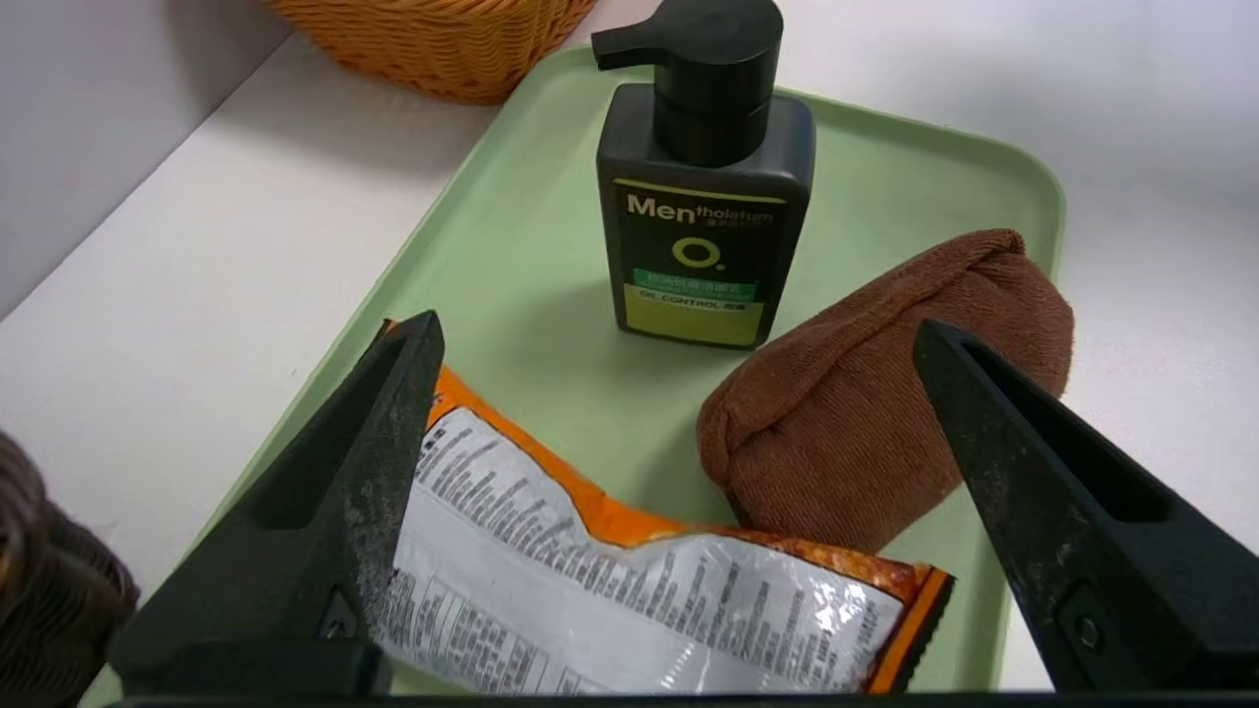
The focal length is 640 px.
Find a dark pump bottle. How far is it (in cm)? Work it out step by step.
Location: (705, 144)
Edges: (598, 178), (813, 170)
Apparent size = √((813 - 598)² + (178 - 170)²) = 215 px
Physical size ≈ 6.1 cm
Depth = focal length · physical size / apparent size = 640 · 6.1 / 215 = 18.2 cm
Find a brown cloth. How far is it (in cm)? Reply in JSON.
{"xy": [823, 448], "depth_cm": 17.9}
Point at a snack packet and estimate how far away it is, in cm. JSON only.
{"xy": [566, 593], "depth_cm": 16.4}
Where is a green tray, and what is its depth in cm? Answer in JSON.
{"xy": [500, 264], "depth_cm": 29.1}
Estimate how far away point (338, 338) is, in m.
0.27
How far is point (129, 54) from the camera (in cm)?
29.9
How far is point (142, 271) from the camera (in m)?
0.30
